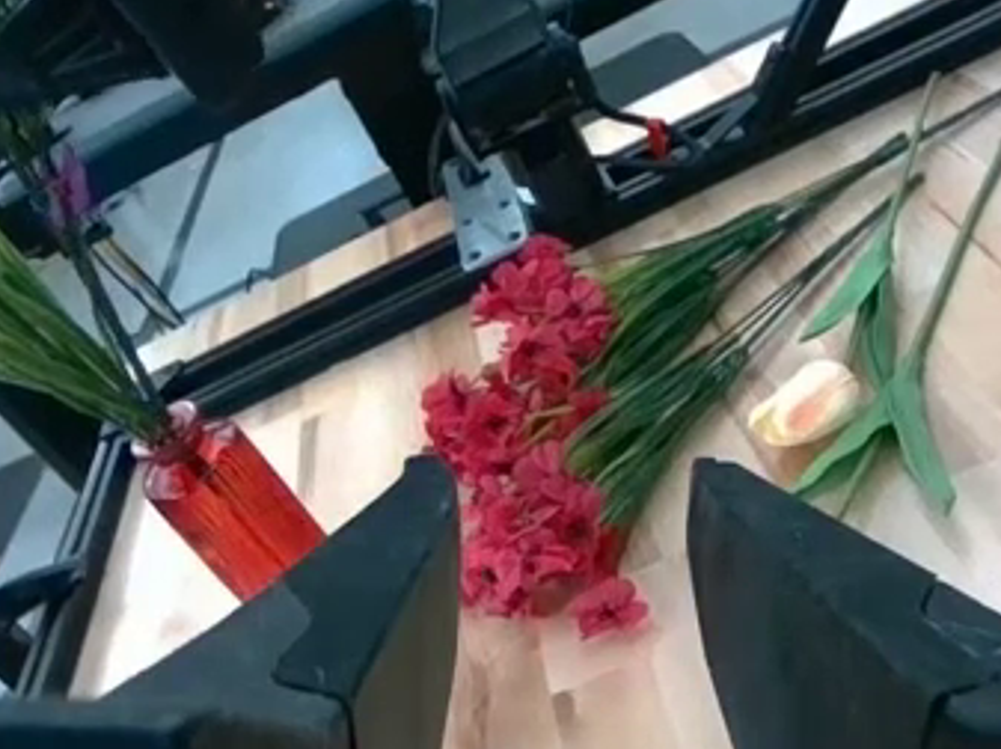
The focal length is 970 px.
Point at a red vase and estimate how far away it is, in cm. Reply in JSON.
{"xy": [221, 494], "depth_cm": 43.9}
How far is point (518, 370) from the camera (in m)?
0.51
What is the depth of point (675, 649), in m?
0.39
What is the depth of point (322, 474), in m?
0.58
